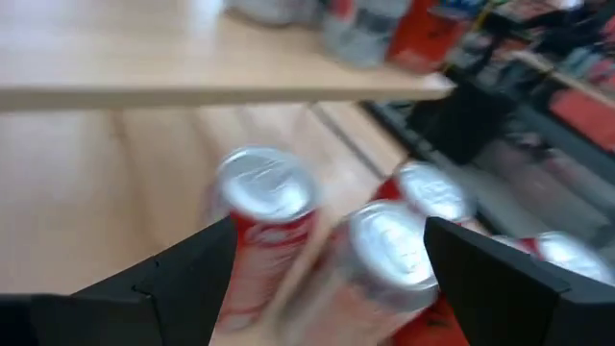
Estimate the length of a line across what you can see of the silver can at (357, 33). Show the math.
Physical size ≈ 6.0 cm
Edge pixels: (322, 33), (394, 33)
Size in the image = 394 - 322 = 72 px
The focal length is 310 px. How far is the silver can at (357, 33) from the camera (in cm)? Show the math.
Distance = focal length * physical size / size in the image = 310 * 6.0 / 72 = 25.8 cm
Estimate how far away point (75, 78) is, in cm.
13.2
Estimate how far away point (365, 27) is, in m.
0.240
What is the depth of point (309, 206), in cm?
16.1
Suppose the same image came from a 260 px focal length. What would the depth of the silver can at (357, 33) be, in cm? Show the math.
Distance = focal length * physical size / size in the image = 260 * 6.0 / 72 = 21.7 cm
